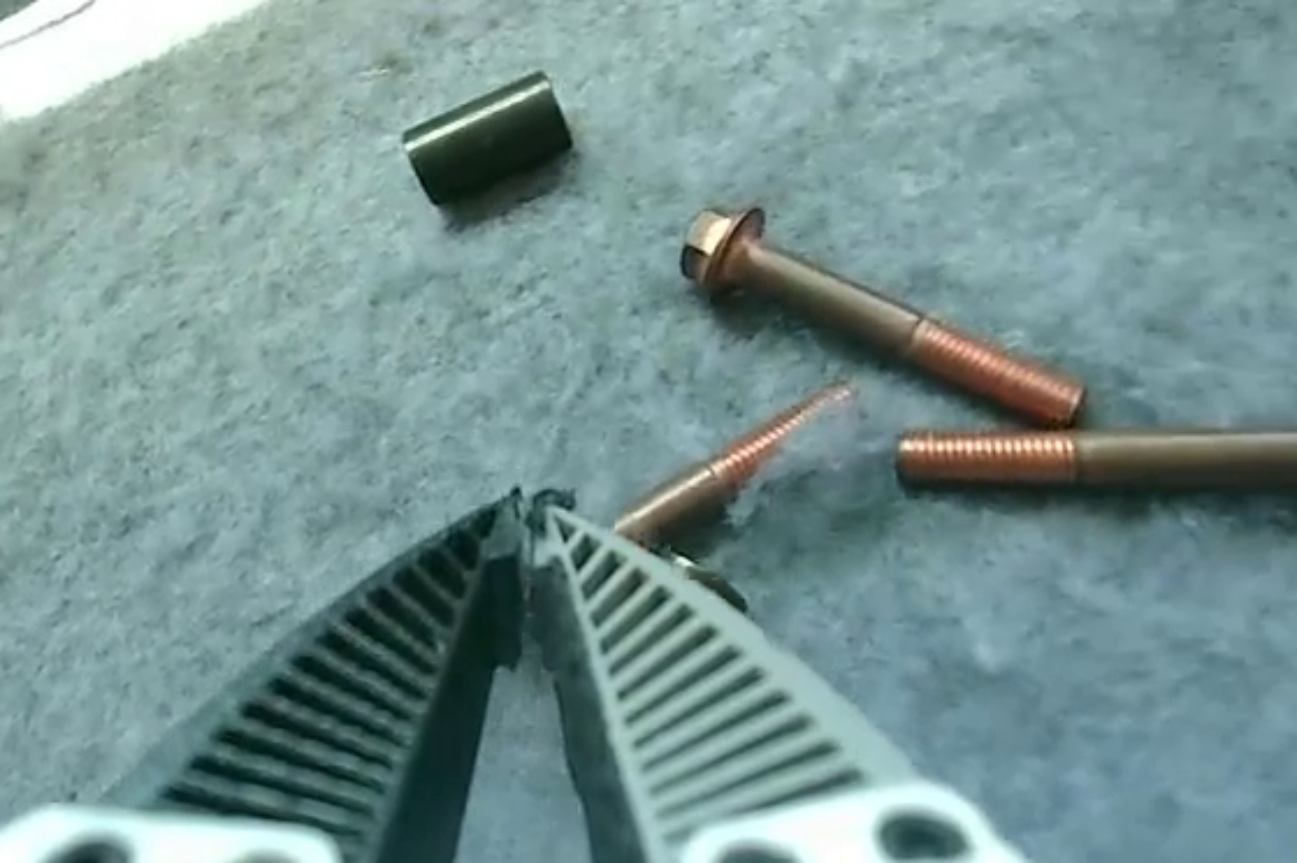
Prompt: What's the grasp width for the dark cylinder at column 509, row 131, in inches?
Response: 0.7

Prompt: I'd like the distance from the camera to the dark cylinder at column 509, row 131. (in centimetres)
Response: 22.4

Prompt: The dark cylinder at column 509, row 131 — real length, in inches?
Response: 1.3

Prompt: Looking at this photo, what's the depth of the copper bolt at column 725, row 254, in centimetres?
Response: 19.7

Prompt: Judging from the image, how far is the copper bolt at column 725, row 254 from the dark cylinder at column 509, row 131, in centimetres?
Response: 5.8

